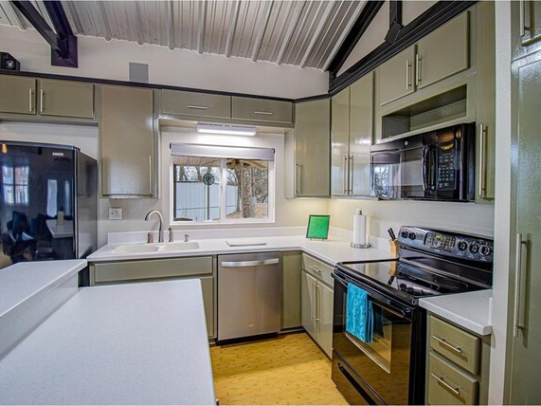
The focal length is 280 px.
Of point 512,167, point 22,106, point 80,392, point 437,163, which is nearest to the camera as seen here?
point 80,392

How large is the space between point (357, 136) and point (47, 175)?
2448 mm

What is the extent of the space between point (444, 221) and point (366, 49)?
6.22 ft

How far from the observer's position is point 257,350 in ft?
8.24

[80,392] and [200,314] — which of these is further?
[200,314]

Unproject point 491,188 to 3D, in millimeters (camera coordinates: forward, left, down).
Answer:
(1400, -1079, -72)

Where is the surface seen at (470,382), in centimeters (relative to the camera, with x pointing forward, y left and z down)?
(116, -81, 73)

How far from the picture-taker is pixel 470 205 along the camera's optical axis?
187 cm

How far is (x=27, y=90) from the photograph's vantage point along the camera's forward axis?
89.2 inches

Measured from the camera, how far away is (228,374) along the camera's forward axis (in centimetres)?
217

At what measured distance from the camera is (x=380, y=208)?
2.68 meters

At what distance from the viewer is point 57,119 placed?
2368 millimetres

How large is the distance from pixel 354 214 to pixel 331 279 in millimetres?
919

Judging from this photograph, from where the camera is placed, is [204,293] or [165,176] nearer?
[204,293]

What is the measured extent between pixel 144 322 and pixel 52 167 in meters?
1.61

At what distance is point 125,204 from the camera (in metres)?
2.78

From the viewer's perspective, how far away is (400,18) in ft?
7.86

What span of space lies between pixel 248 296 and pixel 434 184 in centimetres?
177

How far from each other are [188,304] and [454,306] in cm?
121

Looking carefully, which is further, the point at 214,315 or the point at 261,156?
the point at 261,156

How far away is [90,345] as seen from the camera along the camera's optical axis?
0.90 meters

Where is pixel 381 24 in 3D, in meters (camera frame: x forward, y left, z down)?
(2.66, -1.04, -1.68)

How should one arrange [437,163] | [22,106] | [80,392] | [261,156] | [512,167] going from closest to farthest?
[80,392]
[512,167]
[437,163]
[22,106]
[261,156]
